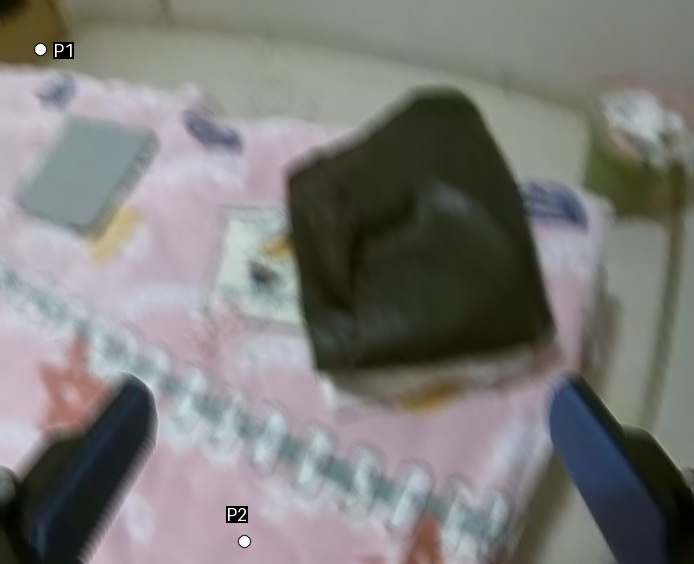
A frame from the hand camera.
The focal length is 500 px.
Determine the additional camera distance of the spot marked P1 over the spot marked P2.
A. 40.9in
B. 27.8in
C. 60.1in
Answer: C.
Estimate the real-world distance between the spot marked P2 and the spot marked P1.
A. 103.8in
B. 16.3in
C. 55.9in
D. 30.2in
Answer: A.
